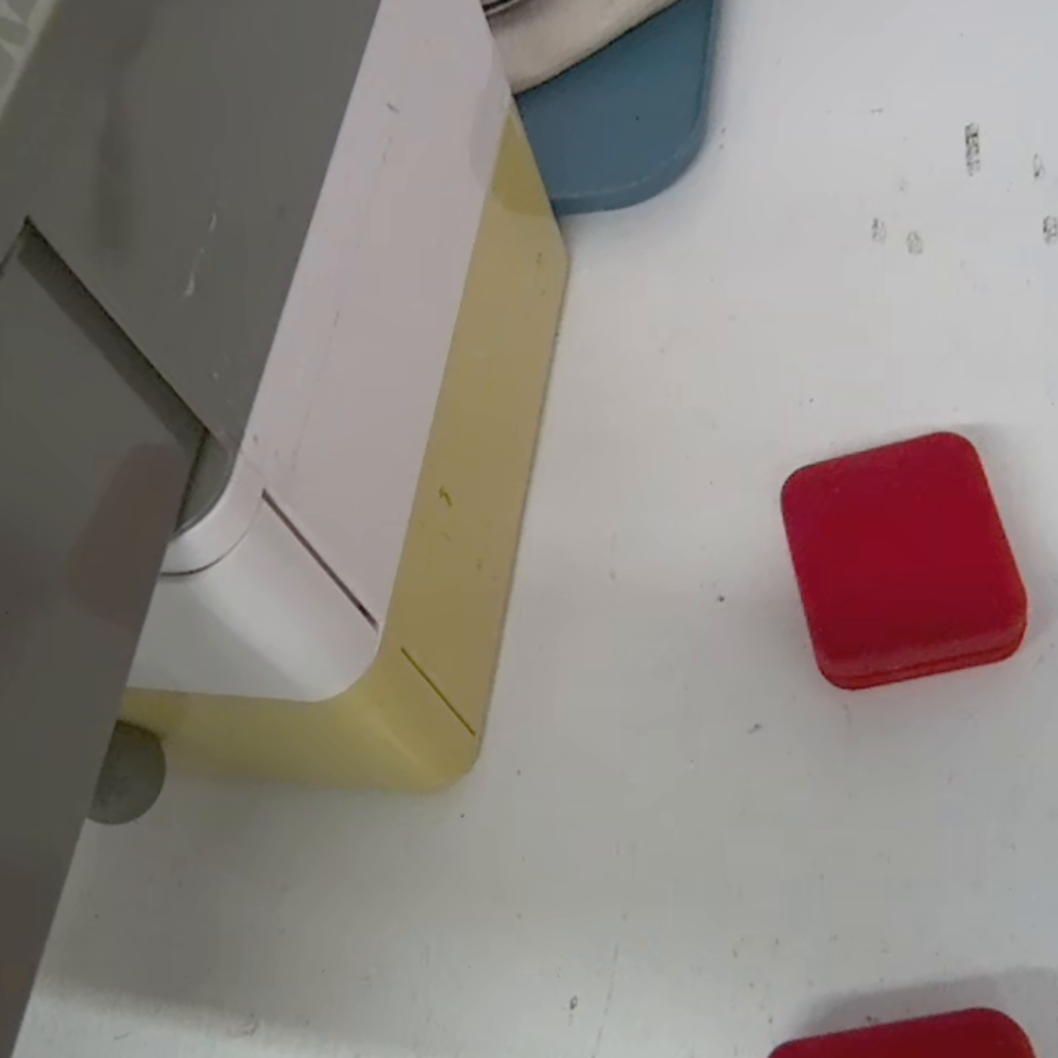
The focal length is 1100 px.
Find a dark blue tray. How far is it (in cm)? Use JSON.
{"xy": [615, 124], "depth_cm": 42.5}
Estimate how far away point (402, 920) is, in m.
0.31
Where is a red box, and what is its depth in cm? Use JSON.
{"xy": [912, 592], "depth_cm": 29.1}
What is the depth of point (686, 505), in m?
0.34
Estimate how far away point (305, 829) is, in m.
0.33
